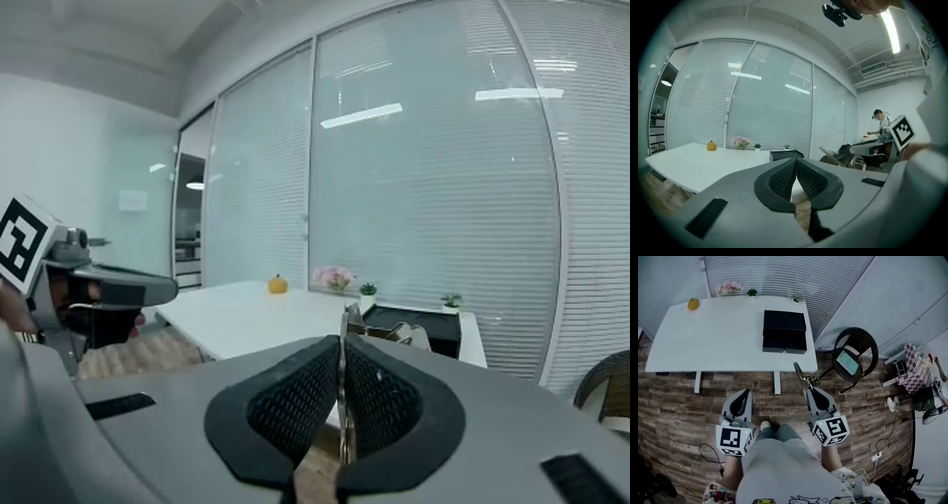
the depth at pixel (333, 40)?
Options: 0.63 meters | 0.92 meters | 1.35 meters
0.92 meters
Find the distance between pixel (251, 185) and the camera.
Options: 2.36 meters | 1.34 meters
1.34 meters
Pixel (244, 349) vs pixel (198, 76), which is nearer the lens?
Options: pixel (244, 349) | pixel (198, 76)
pixel (244, 349)
Estimate the camera's range to pixel (228, 89).
Options: 3.29 meters | 0.36 meters | 0.75 meters | 1.57 meters
1.57 meters
I want to know how far pixel (333, 40) is from pixel (251, 185).
Options: 1.66 meters | 2.55 meters | 0.70 meters | 1.08 meters
1.08 meters
What depth would a depth sensor at the camera report for pixel (167, 280)?
Options: 0.20 meters | 0.42 meters | 0.86 meters | 0.10 meters
0.20 meters
Work out how far pixel (170, 98) is from the camera's viewpoint.
Options: 2.17 meters | 4.27 meters
2.17 meters
